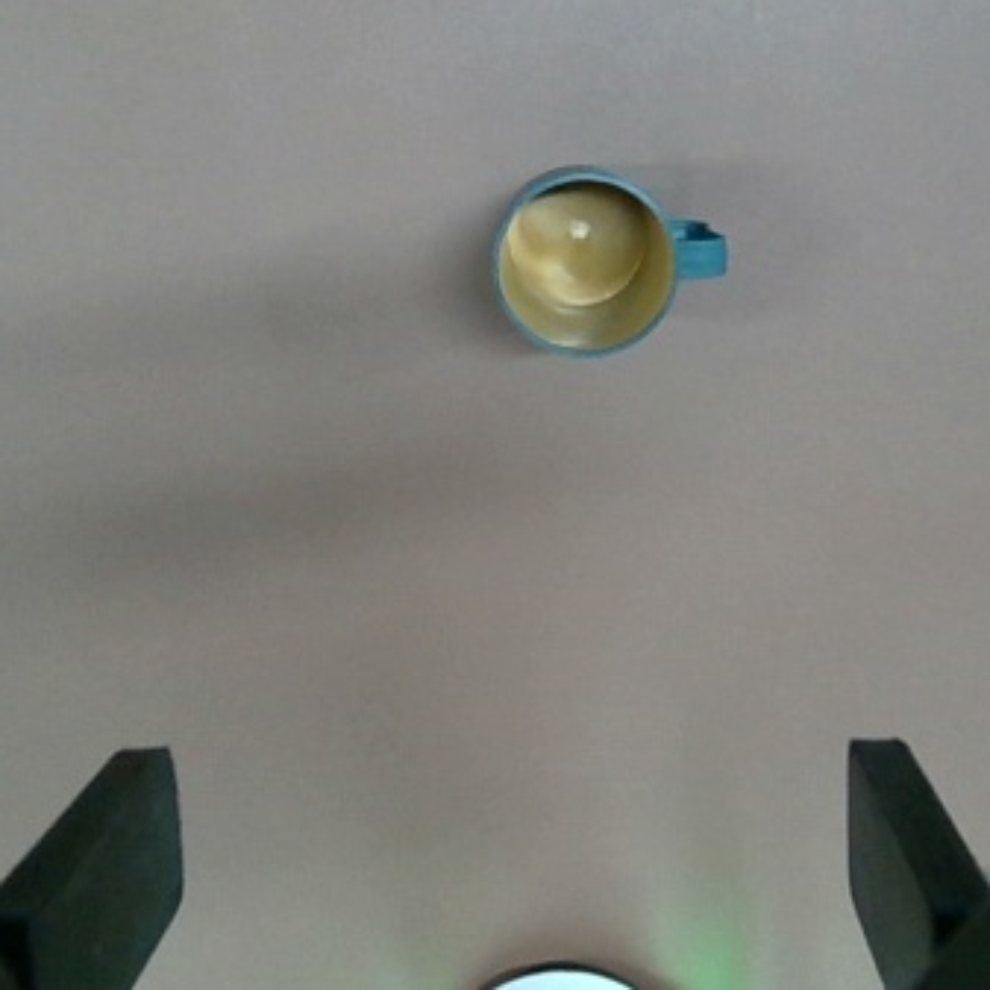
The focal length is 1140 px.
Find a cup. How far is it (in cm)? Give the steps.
Position in the image: (591, 259)
Edge pixels: (553, 350), (644, 192)
Apparent size = √((644 - 553)² + (350 - 192)²) = 182 px
Actual size ≈ 9.0 cm
Distance from the camera = focal length · actual size / apparent size = 1140 · 9.0 / 182 = 56.4 cm
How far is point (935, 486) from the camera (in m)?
0.623
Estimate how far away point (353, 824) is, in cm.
66.4
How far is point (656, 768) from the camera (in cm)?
66.1
